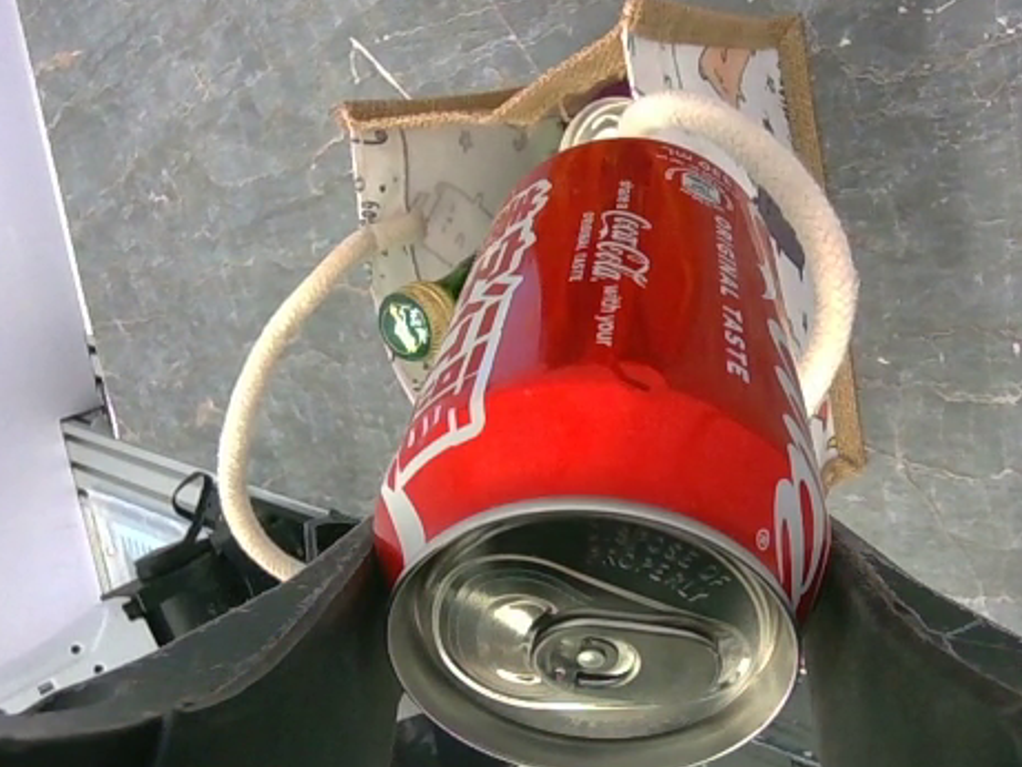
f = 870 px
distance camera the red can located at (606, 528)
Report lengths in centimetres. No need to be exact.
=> about 10 centimetres
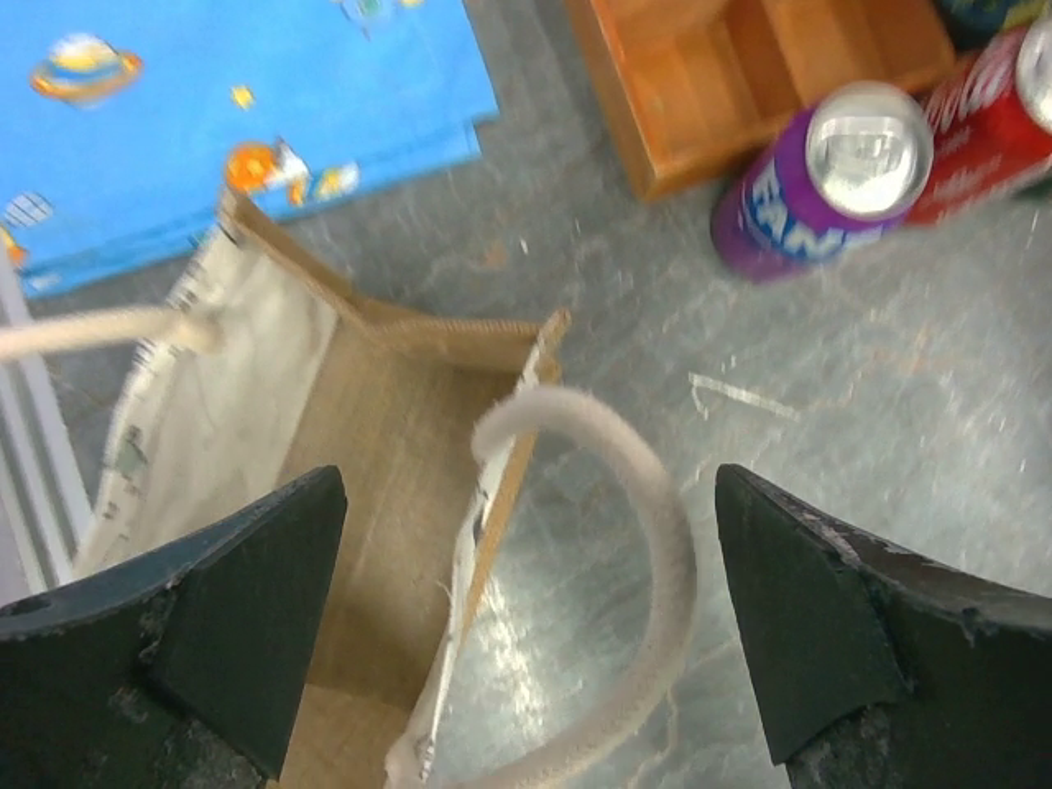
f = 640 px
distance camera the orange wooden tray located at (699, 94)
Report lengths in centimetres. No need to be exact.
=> about 38 centimetres
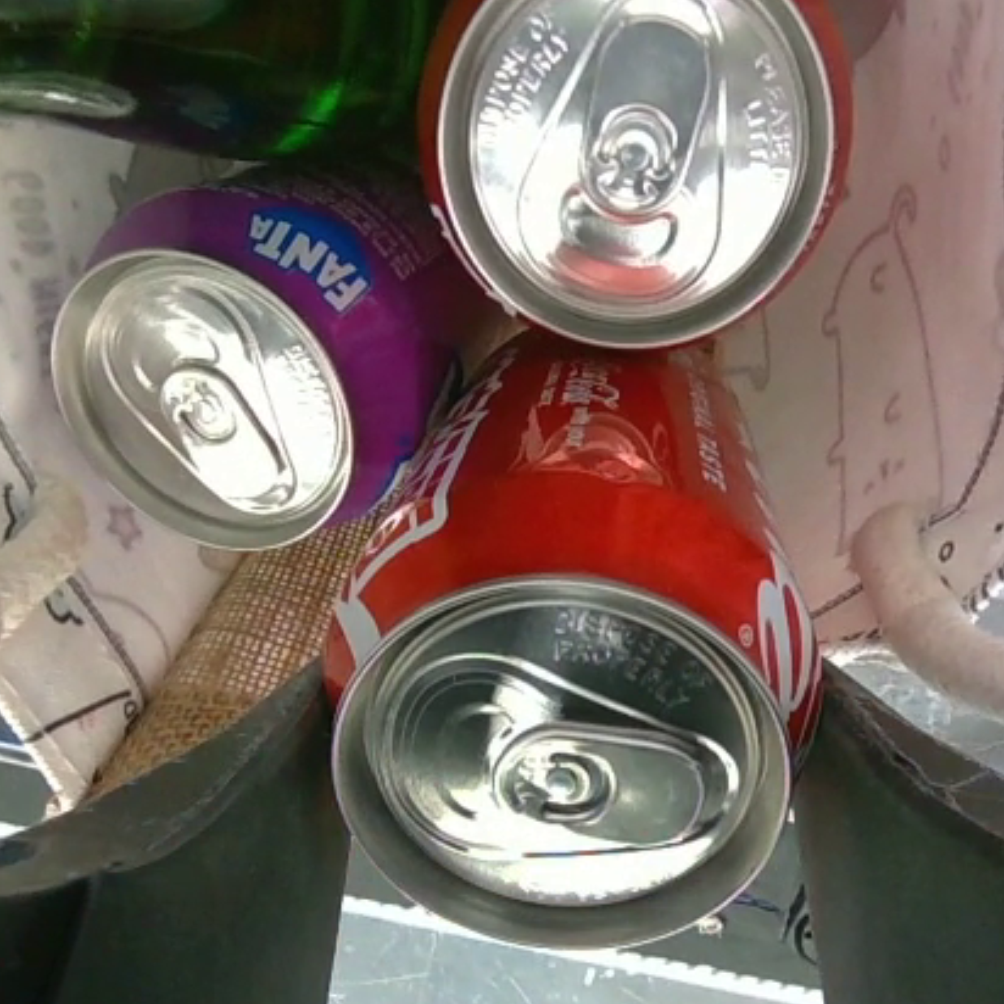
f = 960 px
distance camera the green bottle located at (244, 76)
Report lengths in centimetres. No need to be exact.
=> about 13 centimetres
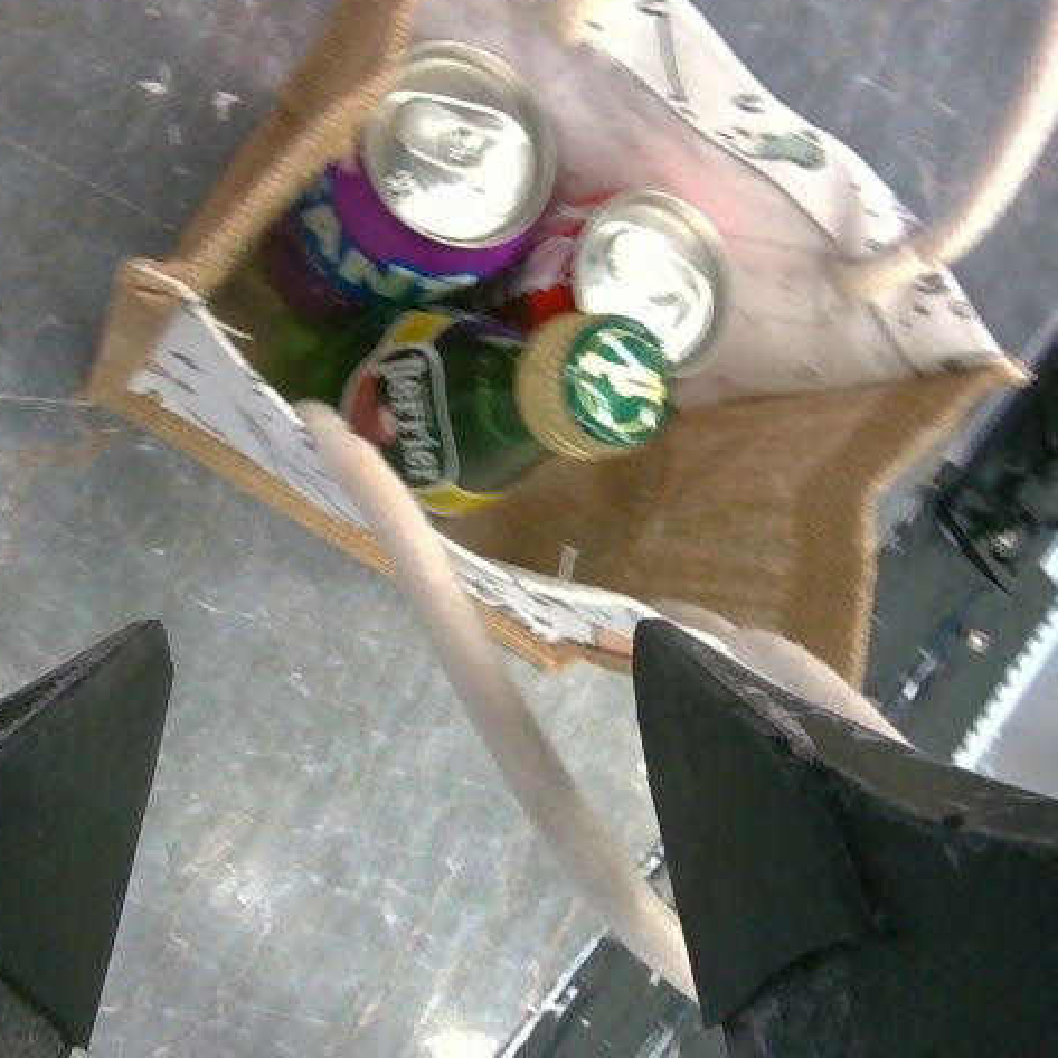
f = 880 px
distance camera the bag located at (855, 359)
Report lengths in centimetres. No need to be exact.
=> about 28 centimetres
